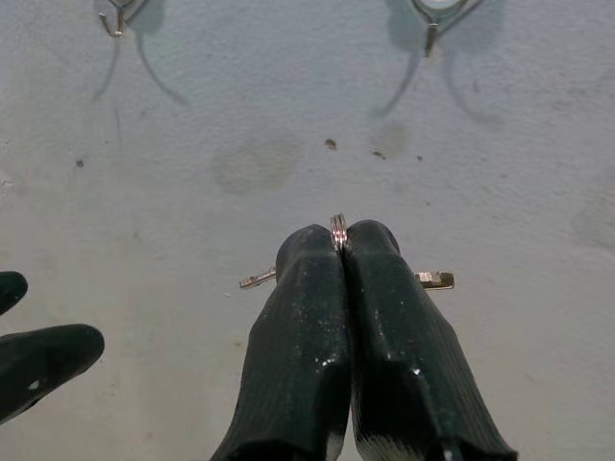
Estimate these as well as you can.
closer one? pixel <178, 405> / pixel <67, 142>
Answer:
pixel <67, 142>
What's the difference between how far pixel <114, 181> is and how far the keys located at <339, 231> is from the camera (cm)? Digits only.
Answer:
25.1
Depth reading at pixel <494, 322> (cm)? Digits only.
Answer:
28.4
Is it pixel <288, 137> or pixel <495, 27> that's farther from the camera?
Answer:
pixel <288, 137>
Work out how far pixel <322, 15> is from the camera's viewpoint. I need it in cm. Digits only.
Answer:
24.2
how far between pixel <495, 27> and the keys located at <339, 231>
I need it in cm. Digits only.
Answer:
18.9
